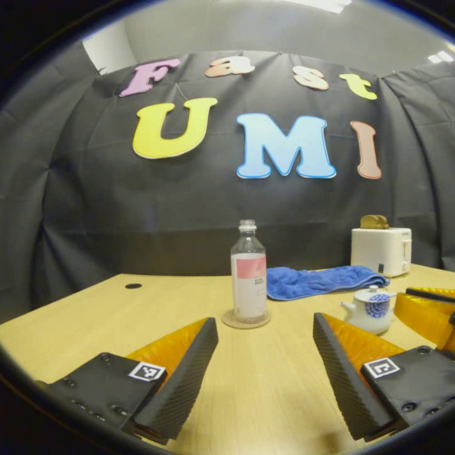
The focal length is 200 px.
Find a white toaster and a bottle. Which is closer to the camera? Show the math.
White toaster: pixel (381, 245), depth ≈ 56.1 cm
Bottle: pixel (249, 270), depth ≈ 34.2 cm
Depths: 34.2 < 56.1
Answer: bottle
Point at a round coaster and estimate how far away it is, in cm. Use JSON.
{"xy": [229, 320], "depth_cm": 37.4}
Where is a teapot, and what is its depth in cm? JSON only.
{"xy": [370, 307], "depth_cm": 25.2}
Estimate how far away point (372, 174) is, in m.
0.734
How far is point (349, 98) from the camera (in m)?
0.730
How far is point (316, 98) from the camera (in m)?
0.720
